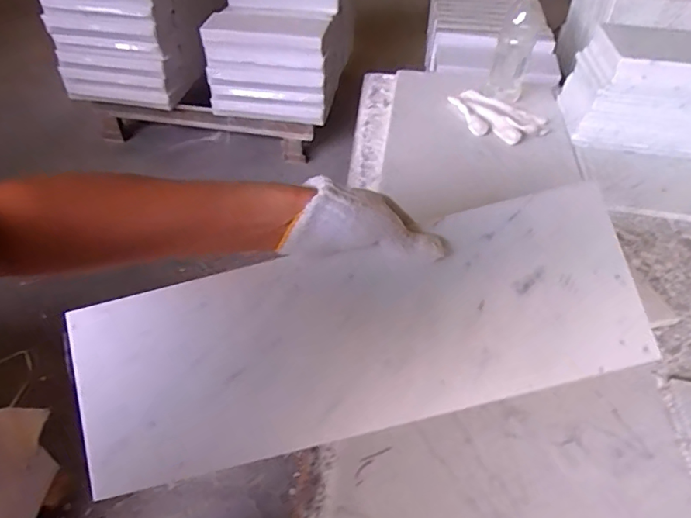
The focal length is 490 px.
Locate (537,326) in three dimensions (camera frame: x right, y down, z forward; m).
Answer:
(0.153, 0.054, 0.399)

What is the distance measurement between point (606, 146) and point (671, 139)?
103mm

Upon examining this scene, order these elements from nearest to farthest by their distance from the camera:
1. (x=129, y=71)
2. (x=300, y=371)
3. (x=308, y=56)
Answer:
1. (x=300, y=371)
2. (x=308, y=56)
3. (x=129, y=71)

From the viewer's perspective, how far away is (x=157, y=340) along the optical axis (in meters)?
0.41

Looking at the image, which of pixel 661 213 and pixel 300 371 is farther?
pixel 661 213

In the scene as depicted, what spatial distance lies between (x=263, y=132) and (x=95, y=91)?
0.80 metres

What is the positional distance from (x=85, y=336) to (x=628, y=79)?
0.82 meters

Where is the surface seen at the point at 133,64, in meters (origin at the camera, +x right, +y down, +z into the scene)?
(-0.928, -0.851, 2.131)

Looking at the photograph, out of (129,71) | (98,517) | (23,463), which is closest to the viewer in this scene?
(23,463)

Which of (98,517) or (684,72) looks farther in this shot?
(98,517)

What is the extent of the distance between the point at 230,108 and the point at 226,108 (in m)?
0.03

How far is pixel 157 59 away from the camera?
210.9cm

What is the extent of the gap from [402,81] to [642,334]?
2.465 ft

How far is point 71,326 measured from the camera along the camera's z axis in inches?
16.16

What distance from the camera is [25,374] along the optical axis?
1.39m

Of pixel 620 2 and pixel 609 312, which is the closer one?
pixel 609 312

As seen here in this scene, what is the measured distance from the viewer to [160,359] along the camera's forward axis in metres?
0.41

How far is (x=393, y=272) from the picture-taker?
0.40m

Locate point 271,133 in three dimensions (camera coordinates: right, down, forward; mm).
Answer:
(-335, -561, 2200)

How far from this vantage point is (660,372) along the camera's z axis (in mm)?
530

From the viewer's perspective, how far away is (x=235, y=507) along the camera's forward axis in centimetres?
114.6

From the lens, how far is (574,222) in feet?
1.36

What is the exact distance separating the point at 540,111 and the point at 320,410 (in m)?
0.76
